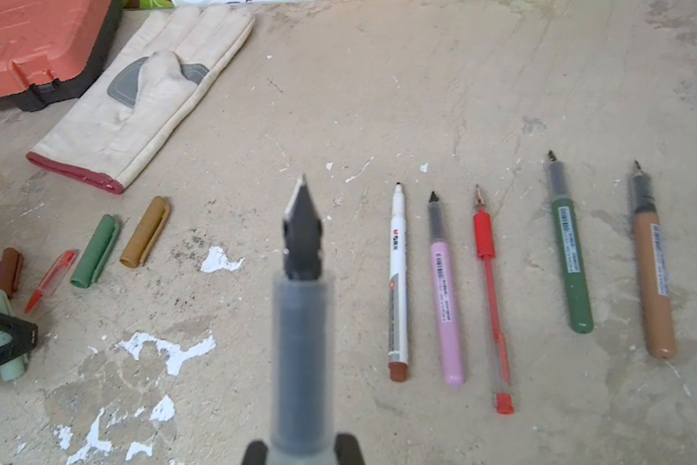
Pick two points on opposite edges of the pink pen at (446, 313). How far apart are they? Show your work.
Actual span ~ 12.0 cm
Opposite edges: (433, 192), (454, 386)
Span in pixels = sqrt((454 - 433)**2 + (386 - 192)**2) = 195 px
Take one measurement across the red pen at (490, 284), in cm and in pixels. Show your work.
Actual span ~ 13.5 cm
Opposite edges: (478, 186), (506, 414)
Span in pixels = sqrt((506 - 478)**2 + (414 - 186)**2) = 230 px
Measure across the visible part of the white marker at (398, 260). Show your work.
Actual span ~ 12.7 cm
Opposite edges: (398, 183), (398, 381)
Span in pixels = 381 - 183 = 198 px
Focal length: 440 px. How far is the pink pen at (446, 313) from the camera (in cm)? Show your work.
Distance = focal length * actual span / span in pixels = 440 * 12.0 / 195 = 27.1 cm
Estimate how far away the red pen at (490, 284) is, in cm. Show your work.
Distance = focal length * actual span / span in pixels = 440 * 13.5 / 230 = 25.8 cm
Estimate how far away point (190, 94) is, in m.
0.42
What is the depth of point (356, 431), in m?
0.23
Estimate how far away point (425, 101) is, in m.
0.37
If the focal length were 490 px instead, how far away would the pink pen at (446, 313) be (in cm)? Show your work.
Distance = focal length * actual span / span in pixels = 490 * 12.0 / 195 = 30.2 cm
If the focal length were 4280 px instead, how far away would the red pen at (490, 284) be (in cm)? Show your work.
Distance = focal length * actual span / span in pixels = 4280 * 13.5 / 230 = 251.2 cm
